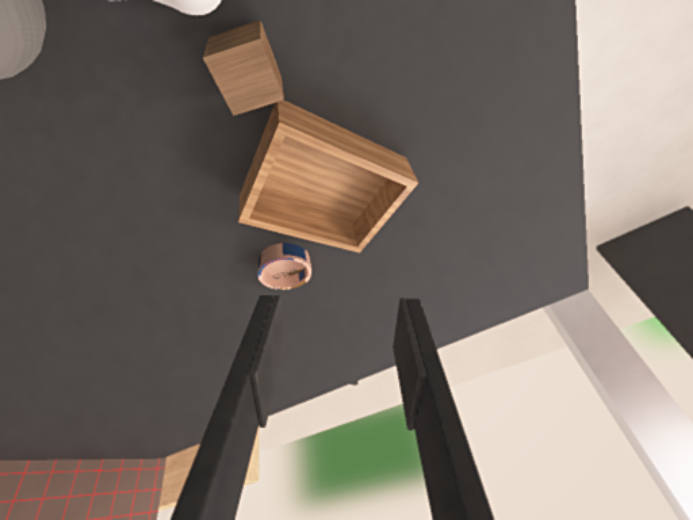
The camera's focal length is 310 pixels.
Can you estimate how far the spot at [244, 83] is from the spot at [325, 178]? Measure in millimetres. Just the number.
95
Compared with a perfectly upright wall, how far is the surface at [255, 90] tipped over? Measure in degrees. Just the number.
90
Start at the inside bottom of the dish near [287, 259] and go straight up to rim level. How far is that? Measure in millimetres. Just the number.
14
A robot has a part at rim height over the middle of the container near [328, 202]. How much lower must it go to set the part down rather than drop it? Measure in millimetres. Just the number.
27
